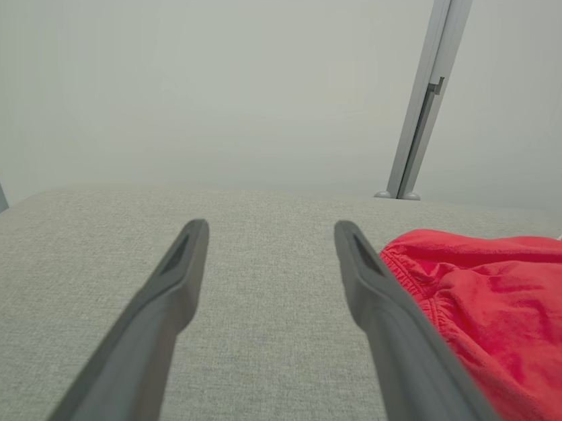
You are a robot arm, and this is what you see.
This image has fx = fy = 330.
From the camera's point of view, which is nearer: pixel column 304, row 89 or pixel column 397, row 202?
Pixel column 397, row 202
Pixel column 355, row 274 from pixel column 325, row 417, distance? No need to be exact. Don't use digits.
Sixteen centimetres
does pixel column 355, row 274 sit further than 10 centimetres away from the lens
No
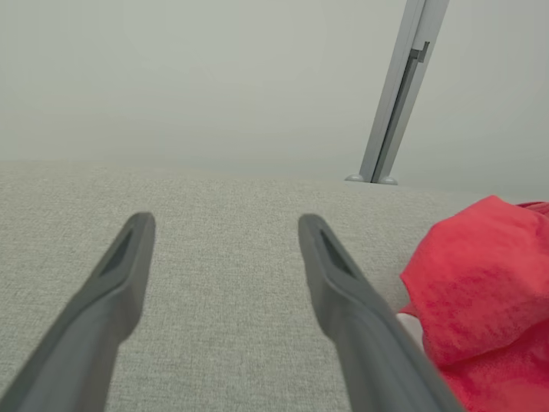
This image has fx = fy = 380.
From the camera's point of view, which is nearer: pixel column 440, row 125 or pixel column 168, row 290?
Pixel column 168, row 290
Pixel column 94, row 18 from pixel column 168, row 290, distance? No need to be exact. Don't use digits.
Fifty-six centimetres
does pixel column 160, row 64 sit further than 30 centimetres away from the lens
Yes
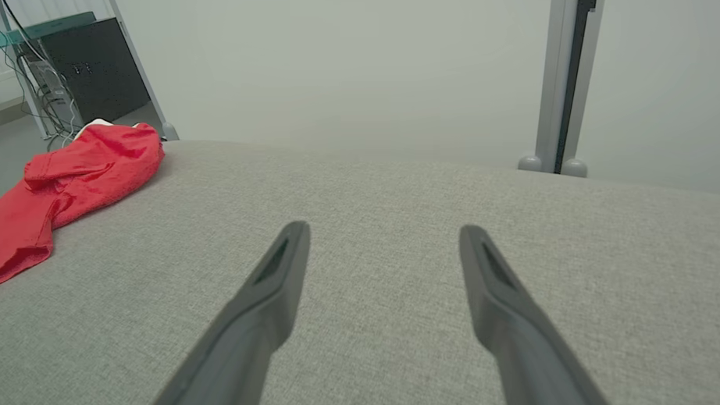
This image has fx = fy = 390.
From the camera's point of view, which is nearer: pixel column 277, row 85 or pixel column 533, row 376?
Pixel column 533, row 376
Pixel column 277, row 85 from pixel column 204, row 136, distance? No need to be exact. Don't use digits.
Thirty-three centimetres
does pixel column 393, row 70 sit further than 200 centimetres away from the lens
No
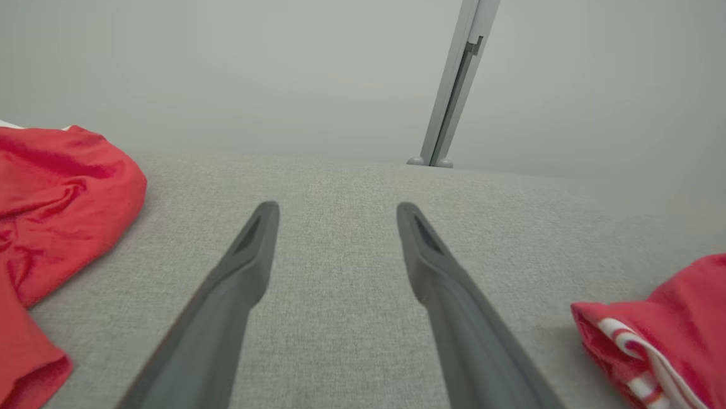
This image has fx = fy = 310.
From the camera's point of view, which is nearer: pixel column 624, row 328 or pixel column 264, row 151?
Pixel column 624, row 328
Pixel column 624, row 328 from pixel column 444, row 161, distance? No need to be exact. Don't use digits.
Fifty-eight centimetres
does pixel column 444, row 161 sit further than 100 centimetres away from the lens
No
